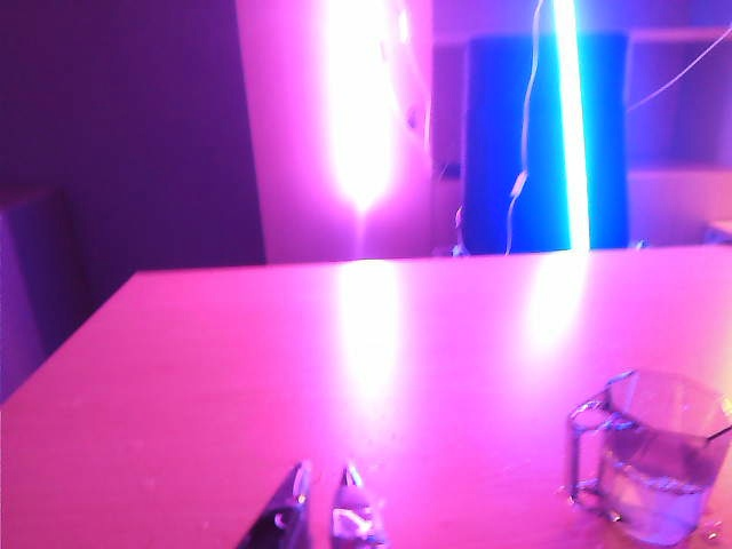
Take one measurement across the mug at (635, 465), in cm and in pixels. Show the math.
True size ~ 11.9 cm
Opposite edges: (612, 521), (673, 374)
Apparent size = sqrt((673 - 612)**2 + (521 - 374)**2) = 159 px
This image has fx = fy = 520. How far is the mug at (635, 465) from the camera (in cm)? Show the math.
Distance from the camera = focal length * true size / apparent size = 520 * 11.9 / 159 = 38.9 cm
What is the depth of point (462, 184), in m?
1.485
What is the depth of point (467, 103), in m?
1.395
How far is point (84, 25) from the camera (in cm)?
174.0
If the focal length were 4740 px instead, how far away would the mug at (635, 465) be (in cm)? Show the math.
Distance from the camera = focal length * true size / apparent size = 4740 * 11.9 / 159 = 354.8 cm
